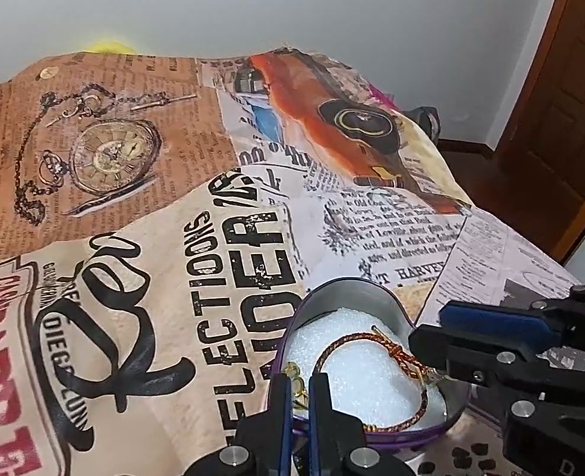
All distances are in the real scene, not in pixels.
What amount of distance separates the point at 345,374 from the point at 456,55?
1.868 meters

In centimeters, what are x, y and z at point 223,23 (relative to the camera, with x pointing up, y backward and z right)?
(79.6, -116.2, -25.4)

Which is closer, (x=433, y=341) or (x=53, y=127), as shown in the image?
(x=433, y=341)

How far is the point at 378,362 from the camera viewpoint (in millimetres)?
174

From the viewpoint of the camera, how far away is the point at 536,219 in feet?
5.582

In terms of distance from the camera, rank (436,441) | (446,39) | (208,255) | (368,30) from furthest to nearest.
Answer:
(446,39) > (368,30) > (208,255) > (436,441)

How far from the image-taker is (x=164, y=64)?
63.6 cm

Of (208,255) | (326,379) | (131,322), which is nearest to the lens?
(326,379)

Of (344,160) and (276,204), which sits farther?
(344,160)

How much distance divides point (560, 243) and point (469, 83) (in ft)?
3.509

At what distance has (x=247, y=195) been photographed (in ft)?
1.033

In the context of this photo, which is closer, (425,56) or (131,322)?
(131,322)

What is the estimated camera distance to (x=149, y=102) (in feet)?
1.610

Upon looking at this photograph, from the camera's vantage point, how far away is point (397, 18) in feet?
4.371

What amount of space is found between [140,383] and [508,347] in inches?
6.53

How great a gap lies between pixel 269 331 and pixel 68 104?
45.8 cm

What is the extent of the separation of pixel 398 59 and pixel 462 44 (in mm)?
392

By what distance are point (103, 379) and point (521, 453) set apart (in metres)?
0.203

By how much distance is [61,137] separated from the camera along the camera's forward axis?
411mm

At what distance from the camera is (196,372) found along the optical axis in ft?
0.555

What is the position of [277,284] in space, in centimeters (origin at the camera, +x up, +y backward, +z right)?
(-2.9, -23.2, -0.9)

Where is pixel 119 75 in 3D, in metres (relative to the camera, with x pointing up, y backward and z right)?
(0.264, -0.491, -0.269)

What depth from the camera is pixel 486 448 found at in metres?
0.151
